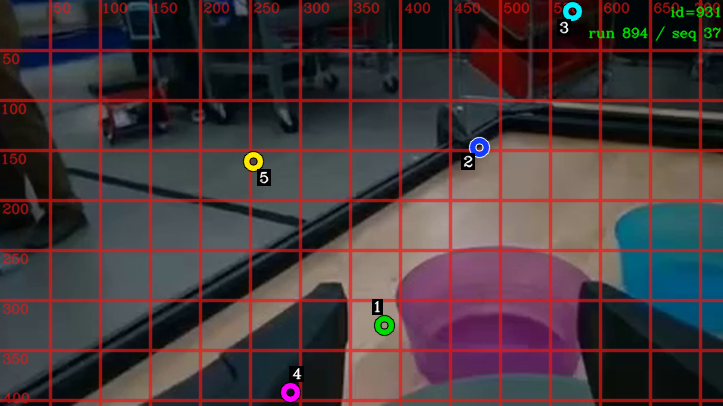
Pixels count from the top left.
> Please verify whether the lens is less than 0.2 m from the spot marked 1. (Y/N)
N
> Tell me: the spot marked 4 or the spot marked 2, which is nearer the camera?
the spot marked 4
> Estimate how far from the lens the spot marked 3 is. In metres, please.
about 2.98 m
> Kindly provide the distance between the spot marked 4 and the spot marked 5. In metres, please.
about 3.08 m
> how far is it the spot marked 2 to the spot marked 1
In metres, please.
about 0.41 m
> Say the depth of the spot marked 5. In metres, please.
about 3.09 m
